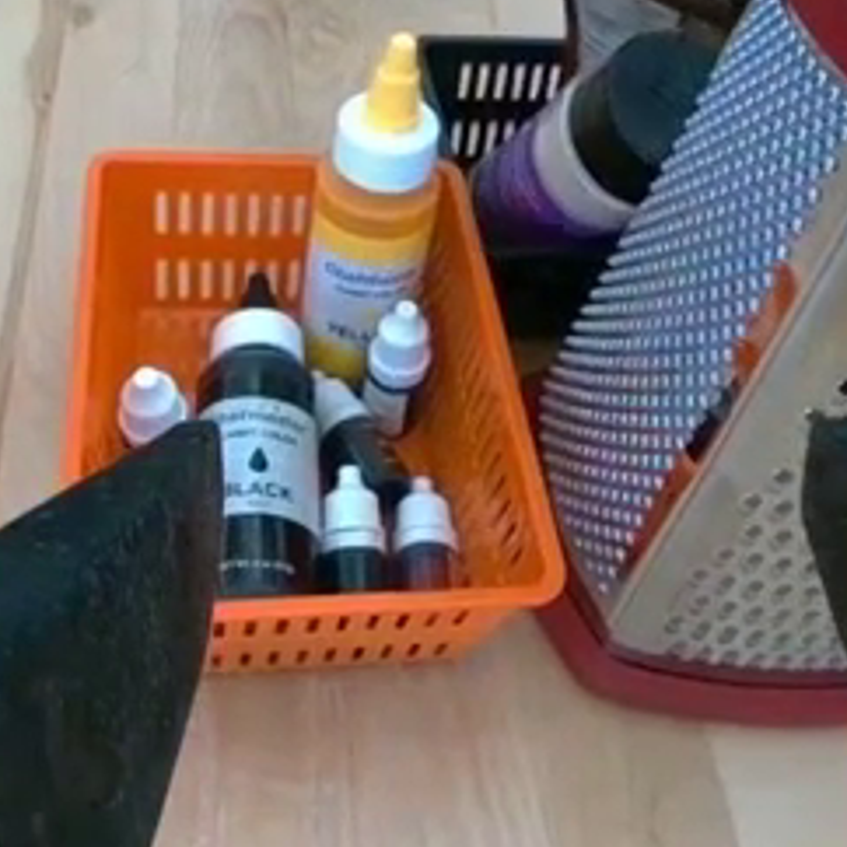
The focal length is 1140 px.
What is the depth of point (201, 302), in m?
0.367
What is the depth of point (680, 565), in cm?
27.3
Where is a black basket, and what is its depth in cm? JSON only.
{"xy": [491, 75], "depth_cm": 41.7}
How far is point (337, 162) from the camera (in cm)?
30.3
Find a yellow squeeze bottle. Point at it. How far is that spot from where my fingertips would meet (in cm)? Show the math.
Where the fingertips would meet: at (510, 469), depth ≈ 10.9 cm
Yellow squeeze bottle: at (376, 173), depth ≈ 29.8 cm
Forward = object depth − fingertip depth = 29.8 − 10.9 = 18.9 cm
Right of the fingertips ≈ -1.7 cm
Down from the fingertips ≈ -4.6 cm
Distance = √(forward² + right² + down²) = √(18.9² + (-1.7)² + (-4.6)²) = 19.5 cm
